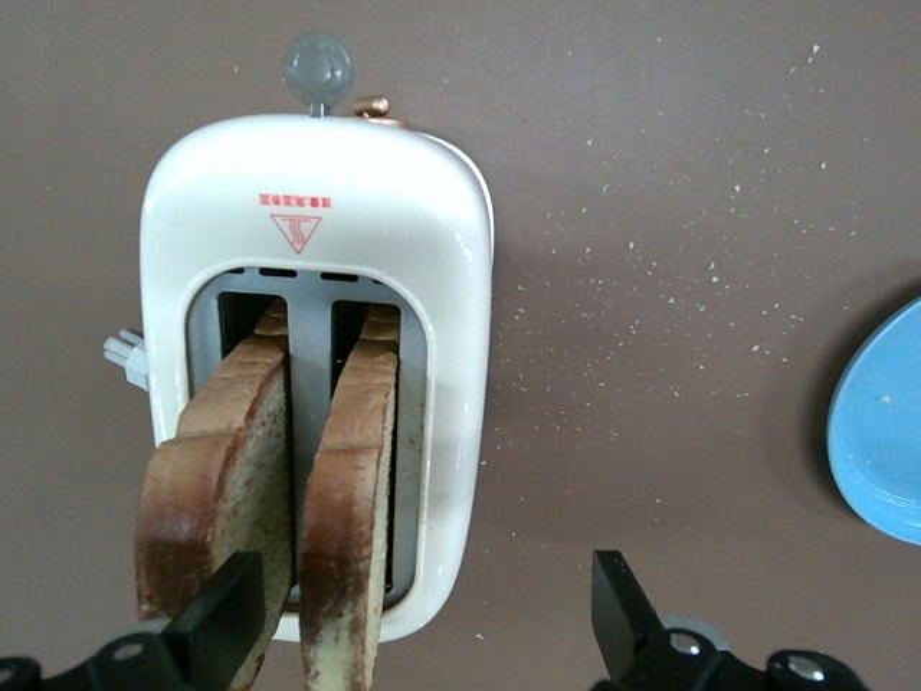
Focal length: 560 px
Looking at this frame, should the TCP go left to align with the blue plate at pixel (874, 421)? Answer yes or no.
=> no
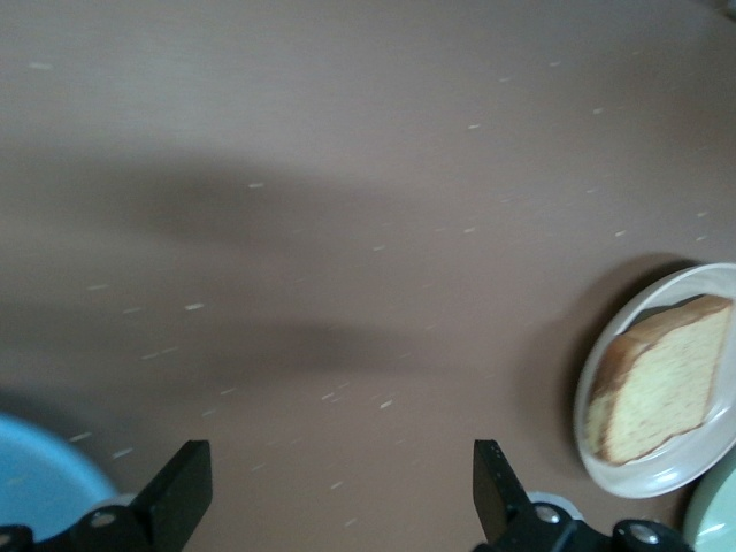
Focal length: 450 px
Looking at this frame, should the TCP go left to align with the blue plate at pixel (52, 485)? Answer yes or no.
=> yes
